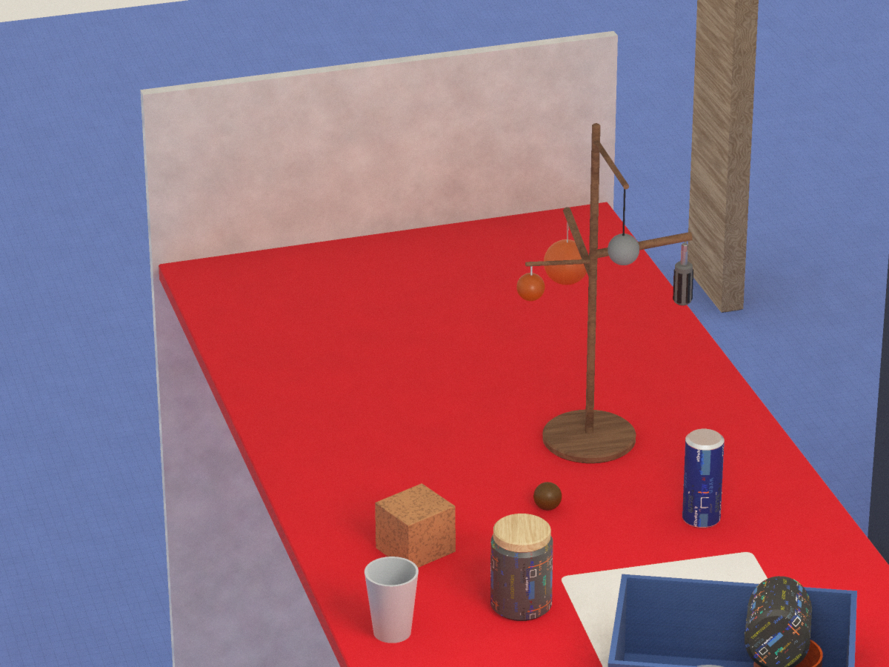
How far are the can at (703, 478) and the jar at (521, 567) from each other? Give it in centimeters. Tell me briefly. Close to 34 centimetres.
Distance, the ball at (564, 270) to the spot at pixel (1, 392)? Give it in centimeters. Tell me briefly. Approximately 225 centimetres.
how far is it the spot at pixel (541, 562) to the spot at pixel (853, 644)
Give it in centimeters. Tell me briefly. Roughly 44 centimetres in a straight line.
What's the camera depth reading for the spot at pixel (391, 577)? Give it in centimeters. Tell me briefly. I'd estimate 404 centimetres.
